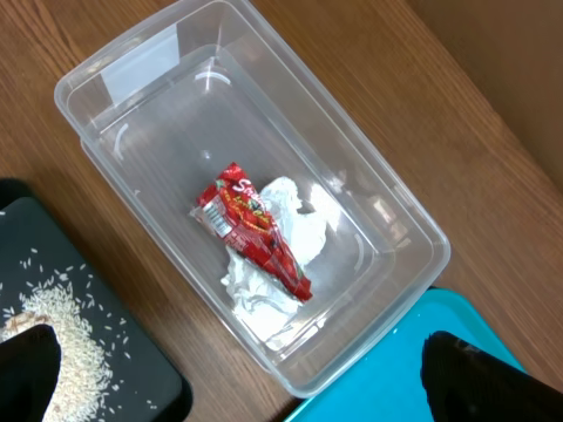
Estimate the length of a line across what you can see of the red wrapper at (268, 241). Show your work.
Actual size: about 12.4 cm
Edge pixels: (211, 185), (310, 283)
Apparent size = sqrt((310 - 211)^2 + (283 - 185)^2) = 139 px
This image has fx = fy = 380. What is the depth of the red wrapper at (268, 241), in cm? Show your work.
Depth = focal length * actual size / apparent size = 380 * 12.4 / 139 = 33.9 cm
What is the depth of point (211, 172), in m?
0.41
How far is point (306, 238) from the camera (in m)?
0.38
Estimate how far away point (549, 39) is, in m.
0.39
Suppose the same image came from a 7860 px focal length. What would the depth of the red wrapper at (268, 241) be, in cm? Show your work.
Depth = focal length * actual size / apparent size = 7860 * 12.4 / 139 = 701.2 cm
